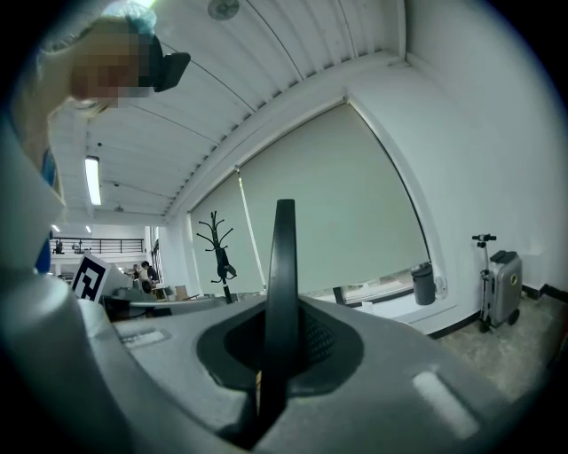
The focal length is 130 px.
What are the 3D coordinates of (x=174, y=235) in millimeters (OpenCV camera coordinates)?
(-2754, 213, 2804)

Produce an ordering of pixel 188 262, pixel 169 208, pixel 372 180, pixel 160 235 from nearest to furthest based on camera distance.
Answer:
pixel 372 180 < pixel 188 262 < pixel 169 208 < pixel 160 235

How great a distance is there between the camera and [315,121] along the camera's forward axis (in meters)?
1.439

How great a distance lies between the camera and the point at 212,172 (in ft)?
6.831

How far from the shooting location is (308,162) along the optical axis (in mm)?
1465

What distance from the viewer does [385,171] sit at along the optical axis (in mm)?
1070

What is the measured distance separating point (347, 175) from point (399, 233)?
0.765 meters

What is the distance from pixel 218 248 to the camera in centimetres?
131.9

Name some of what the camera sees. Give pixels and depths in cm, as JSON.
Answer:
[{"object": "coat stand", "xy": [217, 249], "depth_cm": 130.5}]

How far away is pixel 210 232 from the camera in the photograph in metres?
2.304

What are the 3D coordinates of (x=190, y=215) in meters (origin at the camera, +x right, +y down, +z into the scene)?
(-2.214, -0.262, 2.777)

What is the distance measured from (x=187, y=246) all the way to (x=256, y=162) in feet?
7.602

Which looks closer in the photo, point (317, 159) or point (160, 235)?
point (317, 159)

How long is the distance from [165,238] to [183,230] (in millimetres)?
1398

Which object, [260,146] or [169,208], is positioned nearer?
[260,146]

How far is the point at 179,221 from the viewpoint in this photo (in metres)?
2.654

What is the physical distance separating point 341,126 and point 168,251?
4697mm

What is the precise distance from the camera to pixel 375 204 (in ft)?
3.662
